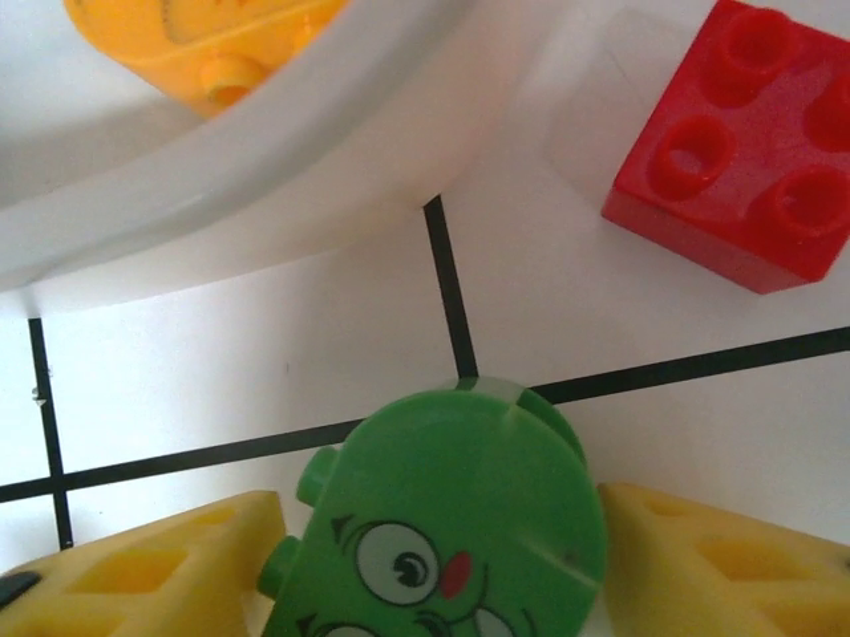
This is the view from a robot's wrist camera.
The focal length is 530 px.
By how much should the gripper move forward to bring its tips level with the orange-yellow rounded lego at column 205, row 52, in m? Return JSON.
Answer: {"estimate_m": 0.020}
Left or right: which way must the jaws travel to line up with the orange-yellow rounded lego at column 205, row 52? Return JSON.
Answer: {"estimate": "left"}
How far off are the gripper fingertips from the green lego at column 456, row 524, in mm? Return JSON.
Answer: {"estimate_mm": 22}
